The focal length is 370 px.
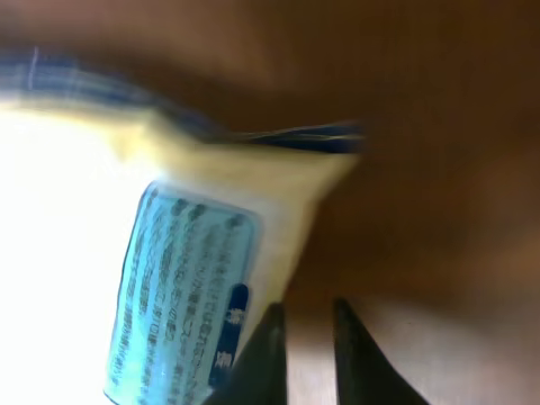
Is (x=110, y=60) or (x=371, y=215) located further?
(x=110, y=60)

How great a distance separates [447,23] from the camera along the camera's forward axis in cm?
10.7

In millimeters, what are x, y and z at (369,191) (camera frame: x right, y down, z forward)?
(31, -3, 113)

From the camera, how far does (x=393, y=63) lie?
0.111m

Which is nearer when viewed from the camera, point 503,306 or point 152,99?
point 503,306

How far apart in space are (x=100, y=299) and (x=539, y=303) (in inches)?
5.66

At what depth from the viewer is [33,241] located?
0.142 metres

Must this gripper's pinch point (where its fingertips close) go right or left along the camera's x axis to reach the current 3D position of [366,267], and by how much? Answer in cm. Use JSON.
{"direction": "right", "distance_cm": 2.3}

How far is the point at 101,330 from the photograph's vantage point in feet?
0.444

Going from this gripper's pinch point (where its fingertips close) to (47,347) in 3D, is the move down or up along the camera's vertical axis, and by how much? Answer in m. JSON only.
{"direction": "down", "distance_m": 0.019}

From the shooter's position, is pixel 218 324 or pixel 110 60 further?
pixel 110 60

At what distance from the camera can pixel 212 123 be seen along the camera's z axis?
4.94 inches

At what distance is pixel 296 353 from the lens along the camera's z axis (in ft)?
0.388

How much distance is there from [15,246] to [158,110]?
76 mm

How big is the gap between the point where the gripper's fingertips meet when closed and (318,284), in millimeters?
25

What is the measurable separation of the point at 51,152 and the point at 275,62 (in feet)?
0.291

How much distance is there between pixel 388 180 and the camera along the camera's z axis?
0.365 feet

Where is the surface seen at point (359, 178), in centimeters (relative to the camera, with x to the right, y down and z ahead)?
(2.8, -0.8, 11.3)

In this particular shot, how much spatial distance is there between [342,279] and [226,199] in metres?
0.044

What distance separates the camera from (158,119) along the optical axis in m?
0.130

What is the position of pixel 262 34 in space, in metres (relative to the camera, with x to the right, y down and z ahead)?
(-0.002, -0.056, 0.122)

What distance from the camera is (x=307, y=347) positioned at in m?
0.117

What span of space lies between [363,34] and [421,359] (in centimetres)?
10.3

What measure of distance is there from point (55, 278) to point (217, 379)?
0.238ft

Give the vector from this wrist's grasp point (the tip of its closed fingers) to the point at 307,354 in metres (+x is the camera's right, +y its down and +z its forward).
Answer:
(0.005, 0.015, 0.023)
